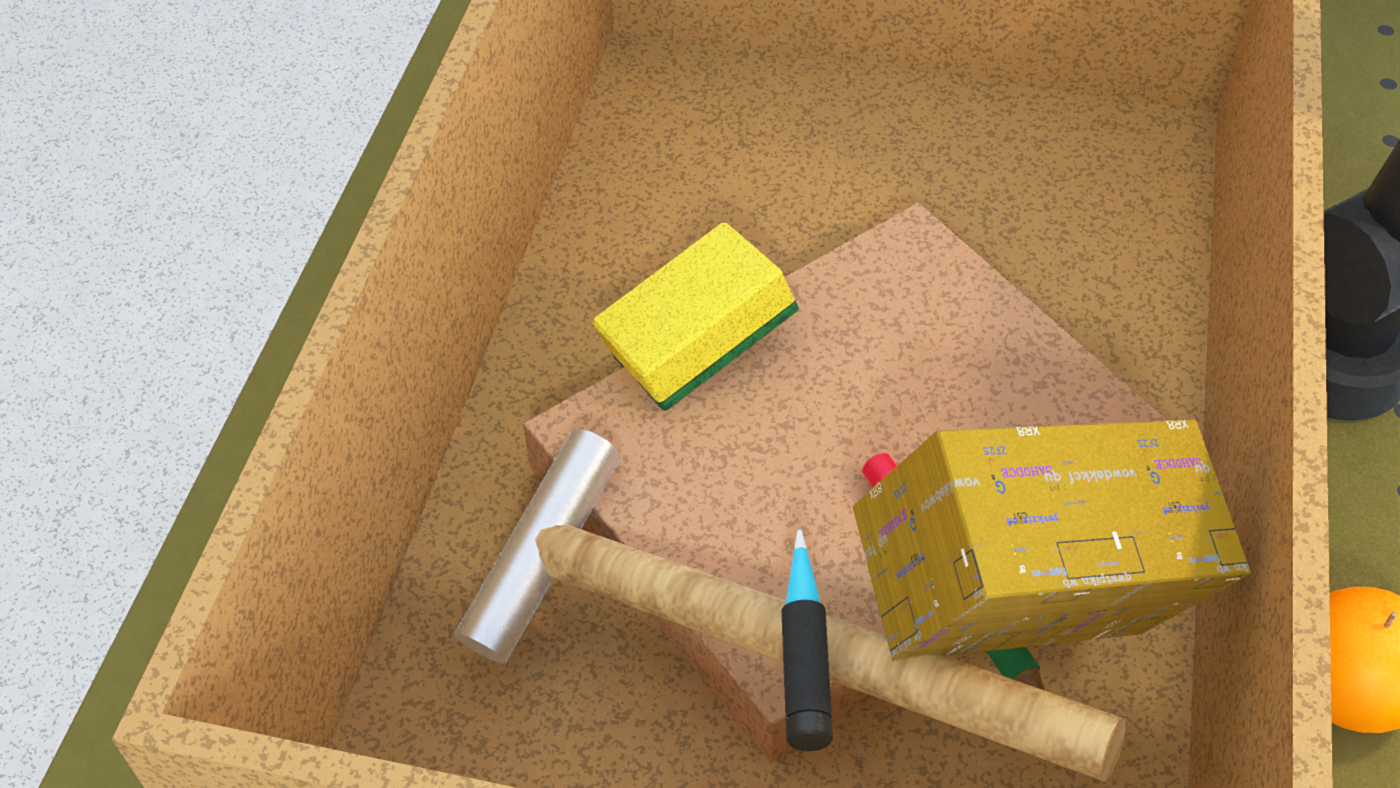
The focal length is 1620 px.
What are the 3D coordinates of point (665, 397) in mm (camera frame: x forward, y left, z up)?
(783, 17, -2)

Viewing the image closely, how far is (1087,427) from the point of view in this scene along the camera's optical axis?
0.631 metres

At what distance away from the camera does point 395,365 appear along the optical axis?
0.727m

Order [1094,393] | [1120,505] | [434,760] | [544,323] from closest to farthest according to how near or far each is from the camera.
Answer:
[1120,505]
[434,760]
[1094,393]
[544,323]

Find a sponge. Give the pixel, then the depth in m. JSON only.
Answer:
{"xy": [696, 315], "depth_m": 0.779}

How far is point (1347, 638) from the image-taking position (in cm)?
69.2

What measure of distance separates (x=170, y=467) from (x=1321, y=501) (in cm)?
132.9

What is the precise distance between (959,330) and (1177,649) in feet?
0.619

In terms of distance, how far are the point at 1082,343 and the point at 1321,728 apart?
35.0cm

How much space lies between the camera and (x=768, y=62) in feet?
3.300

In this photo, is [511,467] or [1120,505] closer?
[1120,505]

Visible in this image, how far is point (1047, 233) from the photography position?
913 millimetres

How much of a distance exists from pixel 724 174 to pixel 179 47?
1.368 metres

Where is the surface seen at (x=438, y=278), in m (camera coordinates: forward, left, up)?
(0.766, 0.124, 0.055)

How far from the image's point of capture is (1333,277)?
2.549ft

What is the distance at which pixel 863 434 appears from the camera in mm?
780

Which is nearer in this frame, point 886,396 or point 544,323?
point 886,396

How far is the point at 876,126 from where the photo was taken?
0.969 metres

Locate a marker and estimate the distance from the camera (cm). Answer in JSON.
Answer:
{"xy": [805, 658], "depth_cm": 63.3}
